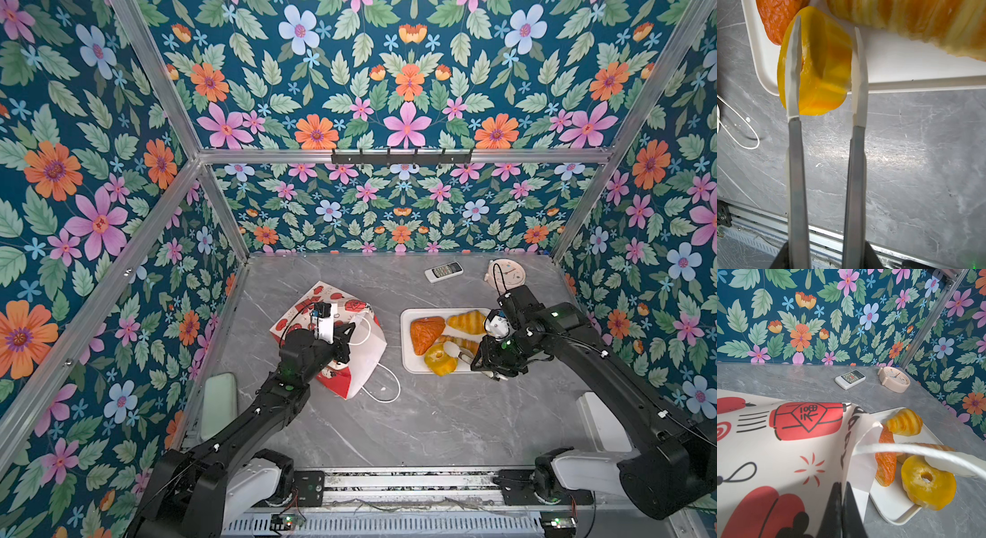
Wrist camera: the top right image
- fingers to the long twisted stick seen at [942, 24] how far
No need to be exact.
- 182 mm
